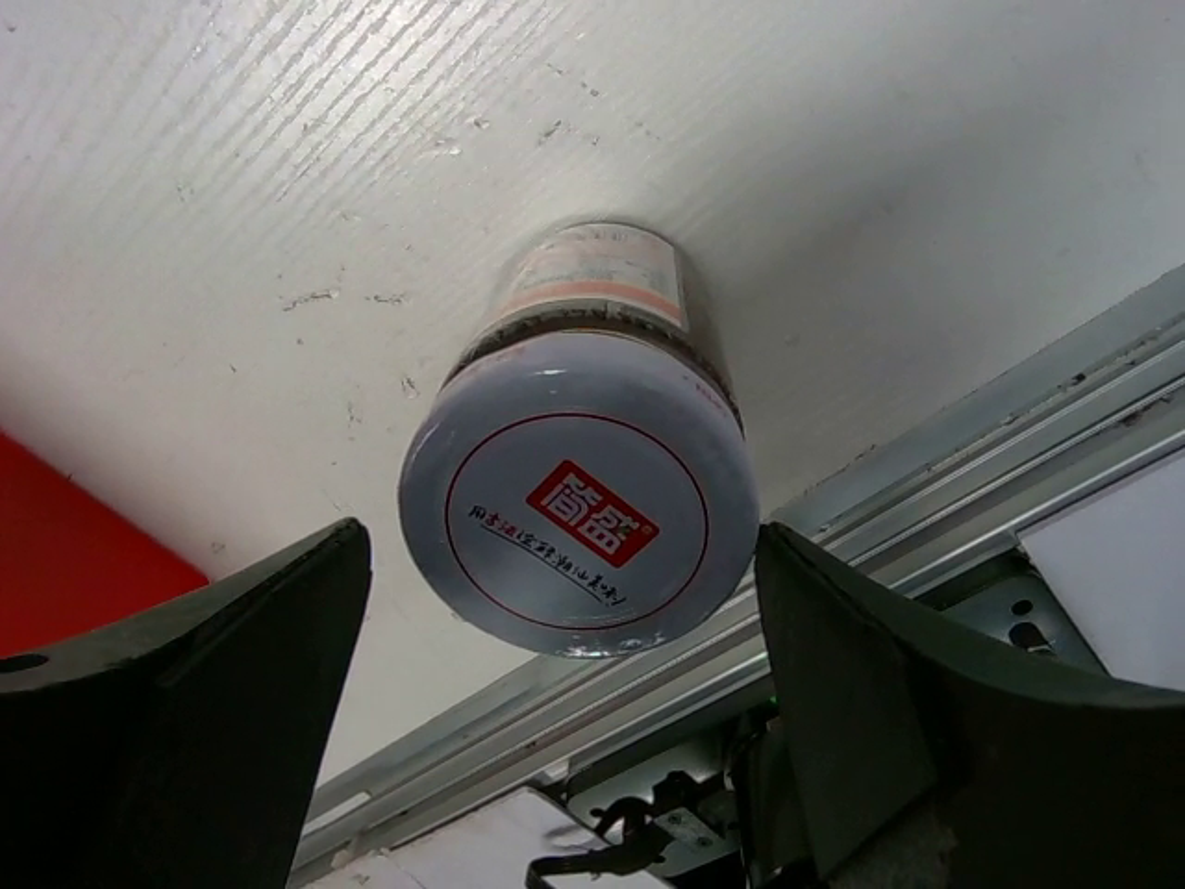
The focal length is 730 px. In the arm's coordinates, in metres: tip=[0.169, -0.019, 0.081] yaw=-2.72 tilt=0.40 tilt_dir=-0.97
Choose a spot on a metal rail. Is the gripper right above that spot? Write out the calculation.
Metal rail: at (963, 463)
Going straight down, the gripper lands at: (562, 536)
Gap right in the image ≈ 0.121 m
Gap up in the image ≈ -0.029 m (measured in the arm's xy plane; from this camera angle, the point appears above the landing spot)
Image right, in the arm's axes = (cos(yaw), sin(yaw)) = (cos(-2.72), sin(-2.72)) = (-0.912, -0.409)
Image up, in the arm's axes = (-sin(yaw), cos(yaw)) = (0.409, -0.912)
Move = gap right × image right + gap up × image up = 0.121 × (-0.912, -0.409) + (-0.029) × (0.409, -0.912) = (-0.122, -0.023) m
Goal = tip + move = (0.169, -0.019) + (-0.122, -0.023) = (0.047, -0.042) m
Length of the move = √((-0.122)² + (-0.023)²) = 0.124 m
Lined up (within 0.02 m)? 0.124 ≥ 0.02, so no
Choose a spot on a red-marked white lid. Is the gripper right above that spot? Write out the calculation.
Red-marked white lid: at (580, 502)
Going straight down, the gripper lands at: (562, 536)
Gap right in the image ≈ 0.006 m
Gap up in the image ≈ 0.023 m
Image right, in the arm's axes = (cos(yaw), sin(yaw)) = (cos(-2.72), sin(-2.72)) = (-0.912, -0.409)
Image up, in the arm's axes = (-sin(yaw), cos(yaw)) = (0.409, -0.912)
Move = gap right × image right + gap up × image up = 0.006 × (-0.912, -0.409) + 0.023 × (0.409, -0.912) = (0.004, -0.023) m
Goal = tip + move = (0.169, -0.019) + (0.004, -0.023) = (0.173, -0.042) m
Length of the move = √(0.004² + (-0.023)²) = 0.023 m
Lined up (within 0.02 m)? 0.023 ≥ 0.02, so no
